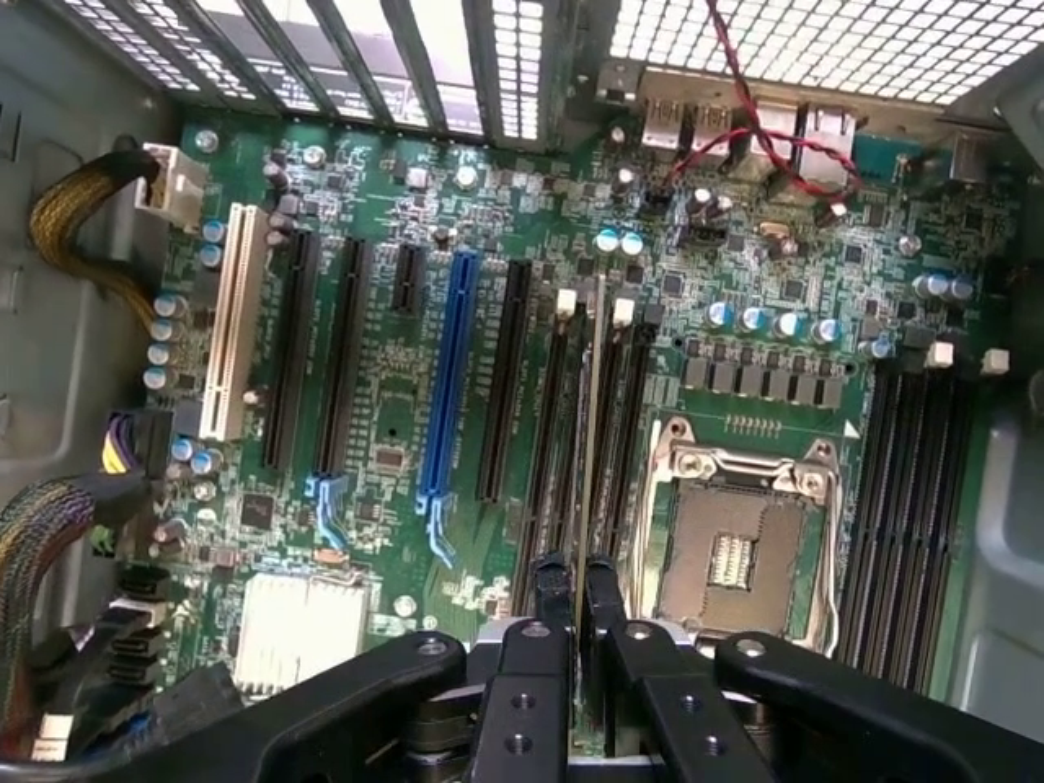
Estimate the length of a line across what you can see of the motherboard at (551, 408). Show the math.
Actual size ≈ 27.7 cm
Edge pixels: (150, 404), (871, 412)
Apparent size = √((871 - 150)² + (412 - 404)²) = 721 px
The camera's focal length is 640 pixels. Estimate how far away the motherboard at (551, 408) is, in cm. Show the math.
Distance = focal length × actual size / apparent size = 640 × 27.7 / 721 = 24.6 cm
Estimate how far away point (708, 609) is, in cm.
24.4
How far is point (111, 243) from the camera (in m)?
0.23
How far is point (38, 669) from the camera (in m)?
0.23
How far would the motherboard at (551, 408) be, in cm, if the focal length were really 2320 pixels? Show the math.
Distance = focal length × actual size / apparent size = 2320 × 27.7 / 721 = 89.1 cm
